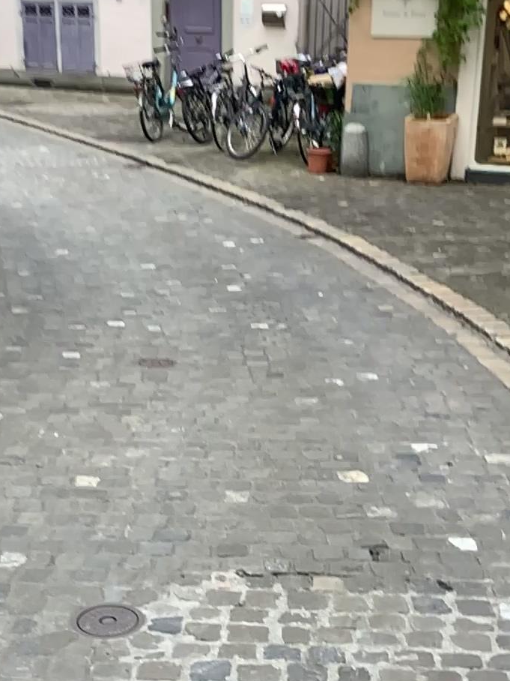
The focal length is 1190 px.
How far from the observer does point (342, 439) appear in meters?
4.42

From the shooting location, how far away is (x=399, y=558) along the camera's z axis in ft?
11.3

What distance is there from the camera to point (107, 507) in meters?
3.76

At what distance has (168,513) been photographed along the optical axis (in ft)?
12.2

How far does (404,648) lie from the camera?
2911 mm

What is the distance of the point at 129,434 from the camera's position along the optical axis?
444cm
